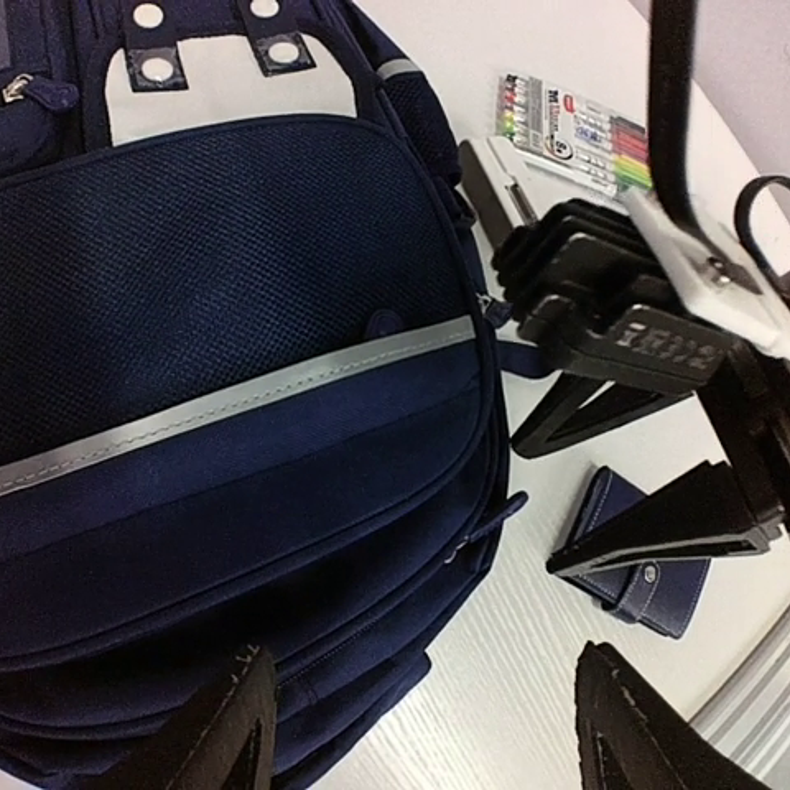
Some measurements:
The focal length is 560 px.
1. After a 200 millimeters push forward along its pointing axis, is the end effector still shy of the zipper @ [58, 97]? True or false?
False.
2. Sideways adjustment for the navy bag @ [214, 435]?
6.8 centimeters left.
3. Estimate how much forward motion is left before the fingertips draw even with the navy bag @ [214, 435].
7.8 centimeters.
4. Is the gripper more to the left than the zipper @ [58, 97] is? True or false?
False.
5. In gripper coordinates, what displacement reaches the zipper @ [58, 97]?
14.4 centimeters left, 11.6 centimeters up, 12.9 centimeters forward.
